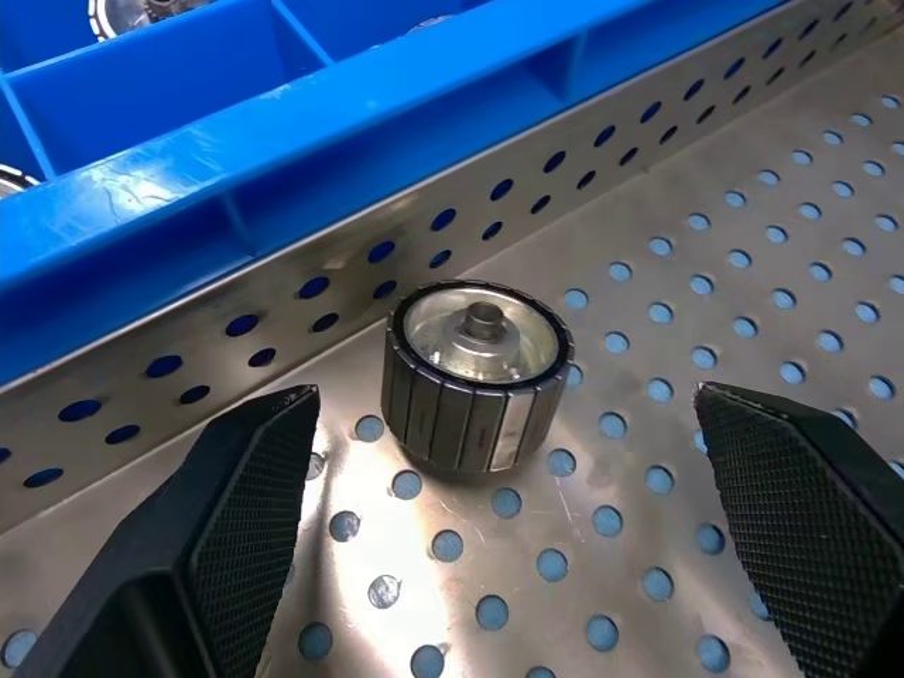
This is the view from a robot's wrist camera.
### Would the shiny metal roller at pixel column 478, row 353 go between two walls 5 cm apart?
yes

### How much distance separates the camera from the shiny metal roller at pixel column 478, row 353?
The image puts the shiny metal roller at pixel column 478, row 353 at a depth of 10.8 cm.

